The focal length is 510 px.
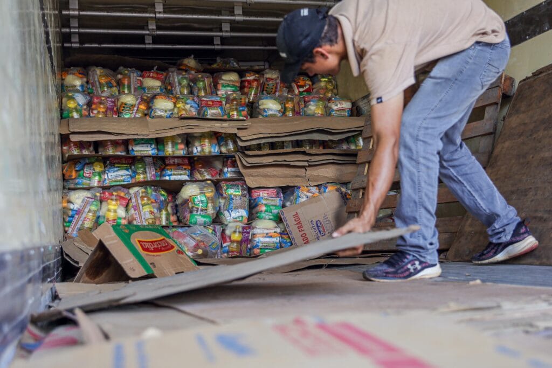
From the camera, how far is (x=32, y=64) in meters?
2.00

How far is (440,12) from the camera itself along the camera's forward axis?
6.35 feet

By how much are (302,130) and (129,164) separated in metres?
1.46

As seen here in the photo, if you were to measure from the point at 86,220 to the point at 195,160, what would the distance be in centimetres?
104

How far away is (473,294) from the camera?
4.83 feet

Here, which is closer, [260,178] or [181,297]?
[181,297]

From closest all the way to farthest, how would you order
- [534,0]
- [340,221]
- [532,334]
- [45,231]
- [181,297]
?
[532,334] < [181,297] < [45,231] < [534,0] < [340,221]

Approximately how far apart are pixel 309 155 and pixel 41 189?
253 cm

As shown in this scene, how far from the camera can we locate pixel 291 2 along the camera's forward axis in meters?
4.07

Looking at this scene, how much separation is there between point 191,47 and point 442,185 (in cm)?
257

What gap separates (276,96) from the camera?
4.57m

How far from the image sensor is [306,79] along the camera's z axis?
496 centimetres

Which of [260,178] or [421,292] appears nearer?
[421,292]

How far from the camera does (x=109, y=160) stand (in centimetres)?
419

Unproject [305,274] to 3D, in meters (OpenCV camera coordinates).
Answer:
(0.14, 0.43, 2.43)

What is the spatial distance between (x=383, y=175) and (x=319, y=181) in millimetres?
2494

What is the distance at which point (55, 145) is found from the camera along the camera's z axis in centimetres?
328

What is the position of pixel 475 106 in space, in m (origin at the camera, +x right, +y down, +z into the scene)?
(1.24, -0.48, 3.17)

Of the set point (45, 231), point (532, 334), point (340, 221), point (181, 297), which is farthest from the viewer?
point (340, 221)

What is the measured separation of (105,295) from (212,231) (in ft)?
9.07

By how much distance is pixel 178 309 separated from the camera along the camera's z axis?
4.29ft

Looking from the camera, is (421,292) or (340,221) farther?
(340,221)

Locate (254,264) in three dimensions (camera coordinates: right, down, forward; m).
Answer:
(-0.06, 0.22, 1.42)
